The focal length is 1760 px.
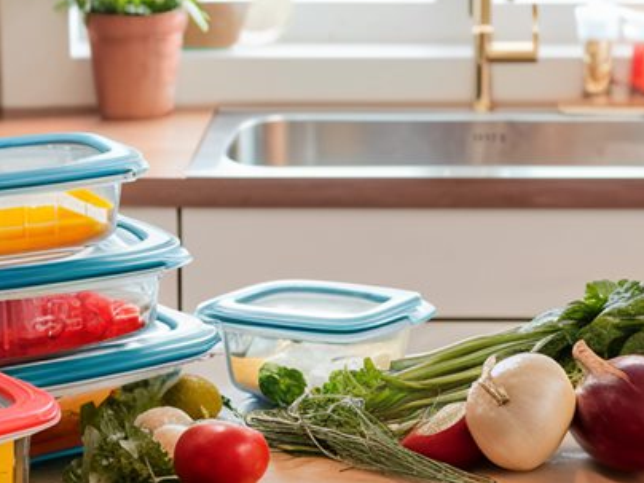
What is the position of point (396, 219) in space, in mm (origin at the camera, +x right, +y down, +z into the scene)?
(119, -36, 2823)

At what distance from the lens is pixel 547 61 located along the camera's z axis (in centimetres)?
347

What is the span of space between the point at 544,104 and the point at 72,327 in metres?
1.98

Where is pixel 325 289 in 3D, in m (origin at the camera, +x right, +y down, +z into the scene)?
(0.00, 0.05, 1.86)

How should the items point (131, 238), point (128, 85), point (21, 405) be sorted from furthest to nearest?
point (128, 85)
point (131, 238)
point (21, 405)

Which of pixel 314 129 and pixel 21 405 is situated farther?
pixel 314 129

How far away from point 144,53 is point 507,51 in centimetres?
68

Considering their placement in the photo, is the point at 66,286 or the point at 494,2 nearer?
the point at 66,286

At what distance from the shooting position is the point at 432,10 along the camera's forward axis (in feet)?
11.9

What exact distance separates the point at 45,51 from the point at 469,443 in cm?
211

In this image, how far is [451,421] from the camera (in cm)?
156

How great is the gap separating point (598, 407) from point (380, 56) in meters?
2.02

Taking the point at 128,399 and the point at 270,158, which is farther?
the point at 270,158

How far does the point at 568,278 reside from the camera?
281 cm

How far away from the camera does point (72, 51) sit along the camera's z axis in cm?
350

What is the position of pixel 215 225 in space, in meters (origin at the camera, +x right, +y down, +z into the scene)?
(-0.17, -0.03, 2.82)

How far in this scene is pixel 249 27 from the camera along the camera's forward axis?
3.59 m

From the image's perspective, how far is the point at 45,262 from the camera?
161 cm

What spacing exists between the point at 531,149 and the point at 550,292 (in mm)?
605

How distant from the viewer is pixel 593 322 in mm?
1650

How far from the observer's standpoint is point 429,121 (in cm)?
335

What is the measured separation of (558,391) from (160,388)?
0.39 metres

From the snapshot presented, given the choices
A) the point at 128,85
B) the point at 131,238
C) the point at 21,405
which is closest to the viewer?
the point at 21,405
